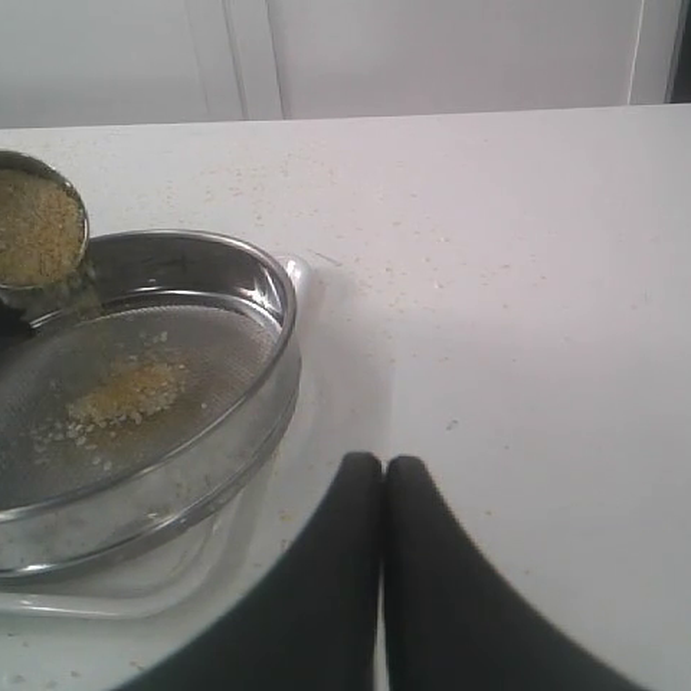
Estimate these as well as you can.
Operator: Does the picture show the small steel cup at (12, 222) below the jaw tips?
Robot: no
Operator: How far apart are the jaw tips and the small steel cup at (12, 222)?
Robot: 0.259 meters
